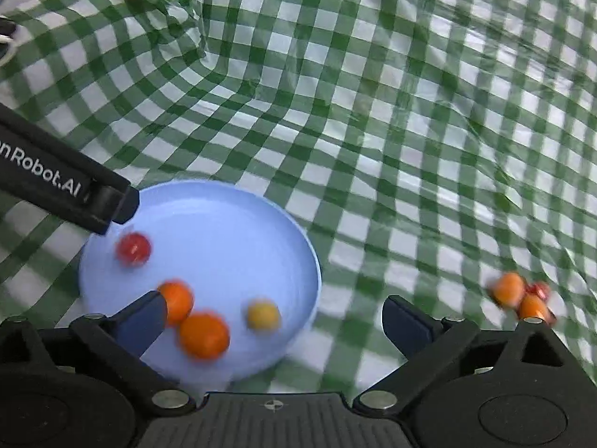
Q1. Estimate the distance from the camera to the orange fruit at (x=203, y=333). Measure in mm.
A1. 235 mm.

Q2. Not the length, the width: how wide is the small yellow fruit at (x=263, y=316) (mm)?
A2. 27 mm.

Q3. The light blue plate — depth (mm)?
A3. 329 mm.

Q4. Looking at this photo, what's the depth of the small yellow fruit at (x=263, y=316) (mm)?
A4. 266 mm.

